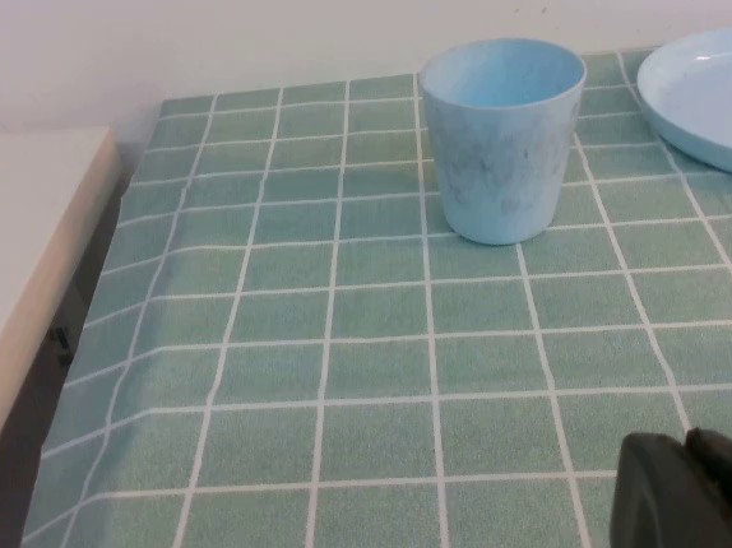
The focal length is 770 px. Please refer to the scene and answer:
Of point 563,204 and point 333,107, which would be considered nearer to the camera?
point 563,204

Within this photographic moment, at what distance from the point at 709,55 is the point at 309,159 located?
299 millimetres

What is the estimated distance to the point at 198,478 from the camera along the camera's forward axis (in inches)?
12.53

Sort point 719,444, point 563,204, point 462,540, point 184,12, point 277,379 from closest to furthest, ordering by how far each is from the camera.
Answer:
point 719,444 → point 462,540 → point 277,379 → point 563,204 → point 184,12

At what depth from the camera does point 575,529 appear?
0.924ft

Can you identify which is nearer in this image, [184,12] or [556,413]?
[556,413]

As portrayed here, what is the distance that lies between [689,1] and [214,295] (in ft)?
1.392

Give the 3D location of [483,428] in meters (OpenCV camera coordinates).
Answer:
(0.049, 0.065, 0.322)

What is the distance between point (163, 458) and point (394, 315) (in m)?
0.128

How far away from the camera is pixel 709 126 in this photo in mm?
500

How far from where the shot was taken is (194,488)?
0.314 m

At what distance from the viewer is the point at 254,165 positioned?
53.0cm

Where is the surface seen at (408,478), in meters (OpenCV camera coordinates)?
(0.017, 0.082, 0.307)

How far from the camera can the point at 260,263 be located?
43.6 cm

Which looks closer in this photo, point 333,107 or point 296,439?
point 296,439

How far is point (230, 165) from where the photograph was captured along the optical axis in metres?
0.534

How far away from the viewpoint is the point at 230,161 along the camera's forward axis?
537 mm

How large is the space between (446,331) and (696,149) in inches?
8.39

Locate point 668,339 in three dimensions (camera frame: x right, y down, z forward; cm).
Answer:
(13.9, 3.0, 35.5)

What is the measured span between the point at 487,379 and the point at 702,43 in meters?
0.359

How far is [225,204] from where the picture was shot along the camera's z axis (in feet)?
1.622

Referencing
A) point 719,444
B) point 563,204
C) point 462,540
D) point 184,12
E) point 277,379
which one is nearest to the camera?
point 719,444

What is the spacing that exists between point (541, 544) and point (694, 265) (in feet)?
0.616
